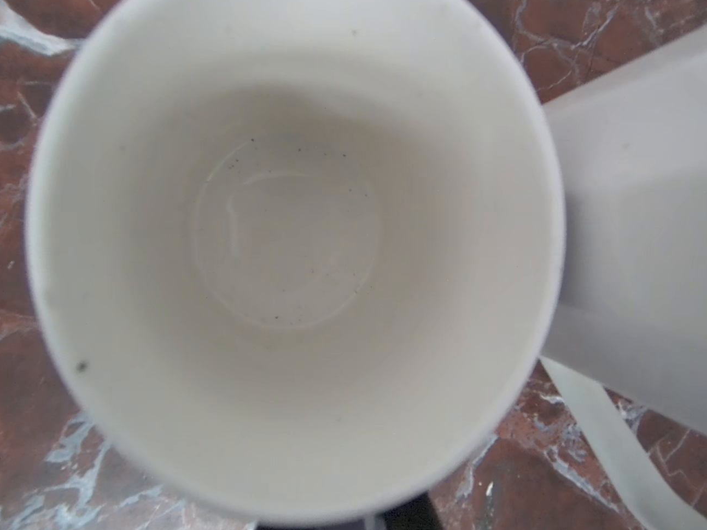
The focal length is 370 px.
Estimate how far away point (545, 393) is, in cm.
17.1
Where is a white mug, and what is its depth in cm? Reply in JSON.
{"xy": [297, 212], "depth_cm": 13.5}
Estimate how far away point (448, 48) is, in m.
0.07
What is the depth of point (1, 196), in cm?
12.1
